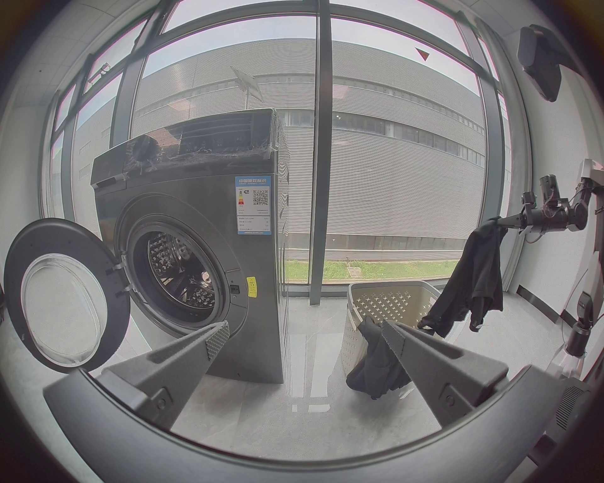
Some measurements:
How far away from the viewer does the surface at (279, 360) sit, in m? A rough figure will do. 0.44
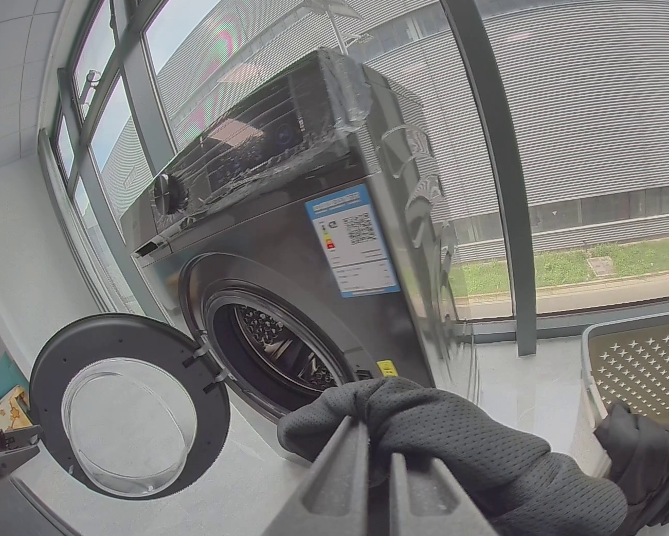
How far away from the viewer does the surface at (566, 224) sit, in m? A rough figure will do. 0.65
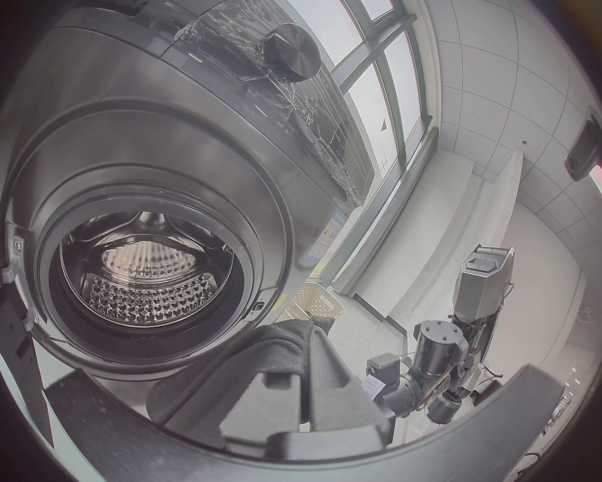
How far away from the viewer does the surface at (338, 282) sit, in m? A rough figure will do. 2.07
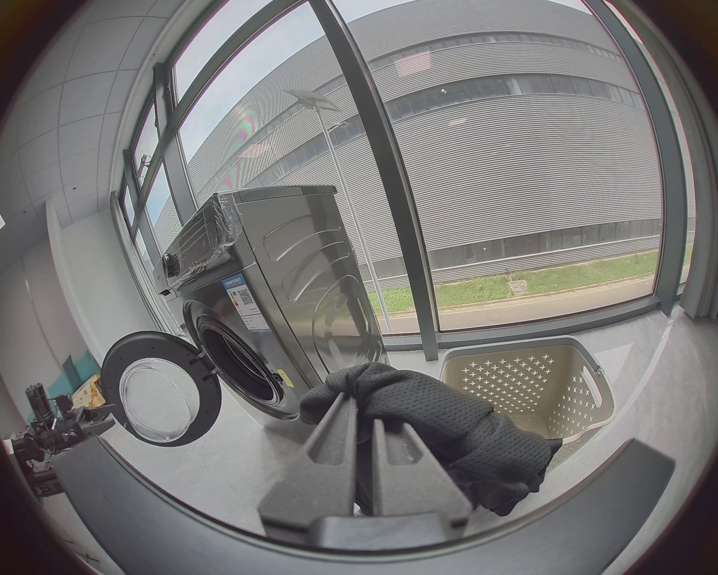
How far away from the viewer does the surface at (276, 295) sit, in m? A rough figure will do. 0.32
